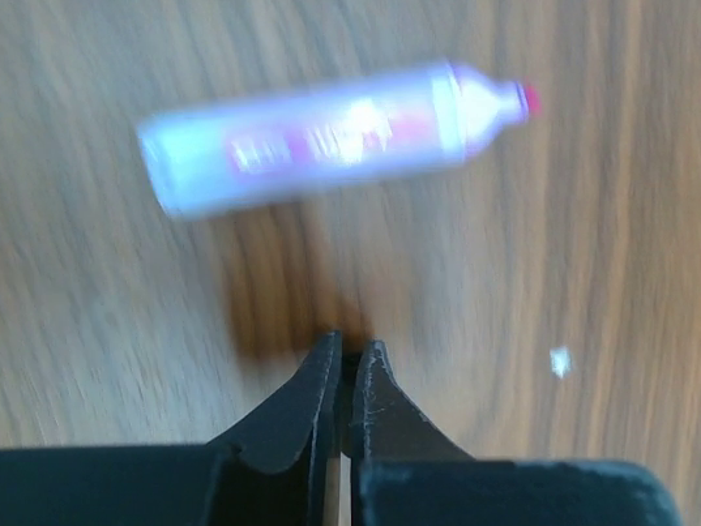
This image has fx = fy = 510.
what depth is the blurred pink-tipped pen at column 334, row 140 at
Somewhere near 13 cm.
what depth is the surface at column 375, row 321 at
Somewhere near 15 cm.
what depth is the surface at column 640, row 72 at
Somewhere near 15 cm.
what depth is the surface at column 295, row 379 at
Somewhere near 11 cm.
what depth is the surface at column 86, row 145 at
Somewhere near 13 cm.
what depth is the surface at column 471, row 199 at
Somewhere near 15 cm.
